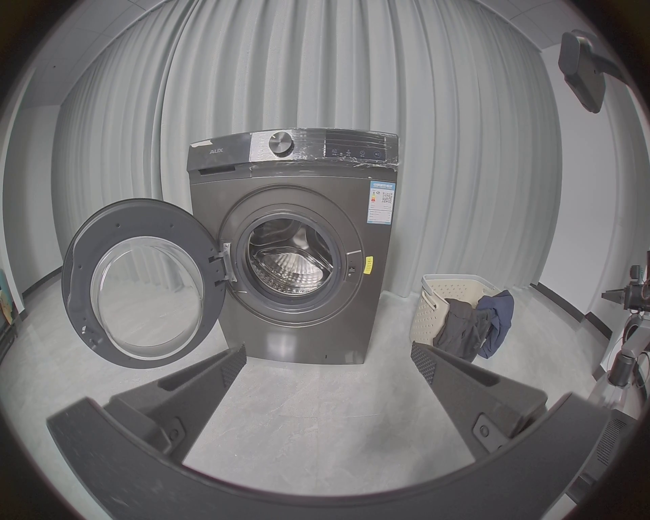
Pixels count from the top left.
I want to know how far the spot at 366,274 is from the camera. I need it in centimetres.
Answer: ~51 cm
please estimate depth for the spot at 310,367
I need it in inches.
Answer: ~27 in
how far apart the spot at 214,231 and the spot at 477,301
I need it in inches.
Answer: ~46 in
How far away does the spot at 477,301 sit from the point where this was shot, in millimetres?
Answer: ~716 mm
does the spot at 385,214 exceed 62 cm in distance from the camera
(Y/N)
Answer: N
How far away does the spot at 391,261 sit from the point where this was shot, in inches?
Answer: ~45 in
